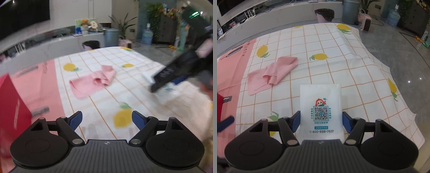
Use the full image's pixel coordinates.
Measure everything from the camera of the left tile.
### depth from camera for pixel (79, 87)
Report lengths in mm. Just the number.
256

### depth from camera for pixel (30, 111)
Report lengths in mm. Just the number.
181

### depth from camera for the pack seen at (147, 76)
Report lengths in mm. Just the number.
307

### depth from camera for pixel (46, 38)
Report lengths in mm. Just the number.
1310

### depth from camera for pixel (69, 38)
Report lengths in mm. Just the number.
1322

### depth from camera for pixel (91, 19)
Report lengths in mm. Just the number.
1456

